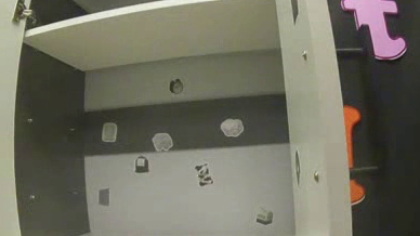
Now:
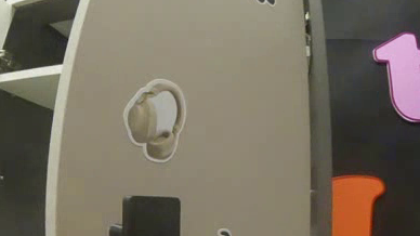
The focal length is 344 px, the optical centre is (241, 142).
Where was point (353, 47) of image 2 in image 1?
hidden
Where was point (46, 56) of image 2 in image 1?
[64, 15]
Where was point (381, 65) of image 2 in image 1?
[349, 13]
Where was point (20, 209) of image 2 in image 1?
[47, 150]
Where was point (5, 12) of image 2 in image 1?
out of view
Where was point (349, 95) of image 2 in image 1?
hidden
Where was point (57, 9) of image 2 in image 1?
out of view
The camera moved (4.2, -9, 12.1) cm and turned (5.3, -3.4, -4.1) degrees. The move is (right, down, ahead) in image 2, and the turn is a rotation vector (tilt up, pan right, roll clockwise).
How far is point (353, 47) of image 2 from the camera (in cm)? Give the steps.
Same point in image 1: hidden, so can't triangulate
Depth ~ 82.0 cm
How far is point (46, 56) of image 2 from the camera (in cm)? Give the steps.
Same point in image 1: (64, 15)
Lens distortion: too large to triangulate
Depth ~ 57.9 cm
